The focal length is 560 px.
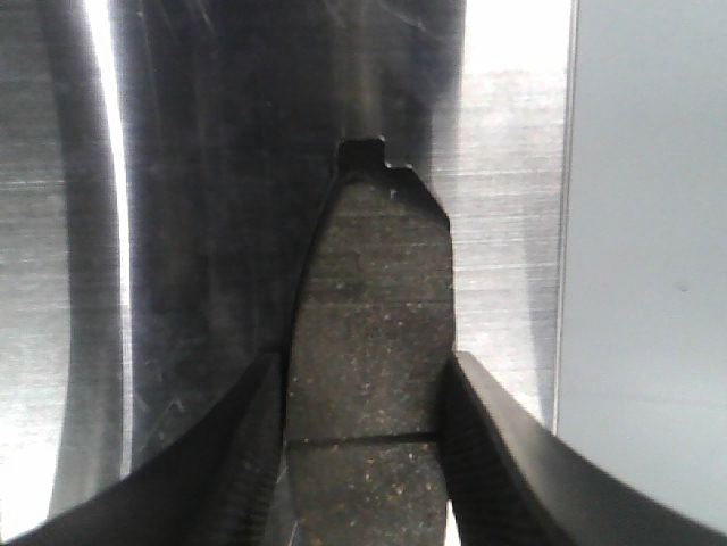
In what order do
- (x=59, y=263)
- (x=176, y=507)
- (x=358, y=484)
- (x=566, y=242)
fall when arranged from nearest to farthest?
(x=176, y=507), (x=358, y=484), (x=59, y=263), (x=566, y=242)

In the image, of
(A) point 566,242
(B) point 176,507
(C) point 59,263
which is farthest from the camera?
(A) point 566,242

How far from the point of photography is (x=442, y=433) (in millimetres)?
110

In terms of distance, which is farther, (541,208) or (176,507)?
(541,208)

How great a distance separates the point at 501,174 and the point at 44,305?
0.408 ft

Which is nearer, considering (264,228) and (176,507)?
(176,507)

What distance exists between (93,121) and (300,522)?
92mm

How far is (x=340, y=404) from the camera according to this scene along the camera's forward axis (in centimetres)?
10.8

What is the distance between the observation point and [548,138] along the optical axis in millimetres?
137

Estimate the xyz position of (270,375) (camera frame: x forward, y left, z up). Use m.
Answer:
(0.105, 0.017, -0.023)

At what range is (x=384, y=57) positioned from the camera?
0.14 meters

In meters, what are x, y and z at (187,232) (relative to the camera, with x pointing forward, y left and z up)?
(0.142, 0.044, 0.006)

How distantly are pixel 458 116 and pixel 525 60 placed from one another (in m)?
0.02

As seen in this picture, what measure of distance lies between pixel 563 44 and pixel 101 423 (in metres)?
0.14

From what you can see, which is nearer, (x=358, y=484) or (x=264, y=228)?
(x=358, y=484)

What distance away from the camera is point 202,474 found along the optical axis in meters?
0.07

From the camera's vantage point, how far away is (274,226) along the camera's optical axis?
0.15m

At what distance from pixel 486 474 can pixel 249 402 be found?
3.9cm

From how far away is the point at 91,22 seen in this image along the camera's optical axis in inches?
4.48

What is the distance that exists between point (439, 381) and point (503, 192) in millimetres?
55

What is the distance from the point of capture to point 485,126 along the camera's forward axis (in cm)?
12.8

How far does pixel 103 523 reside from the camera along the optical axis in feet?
0.20

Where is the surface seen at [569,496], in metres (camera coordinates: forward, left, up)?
(0.068, -0.025, -0.029)
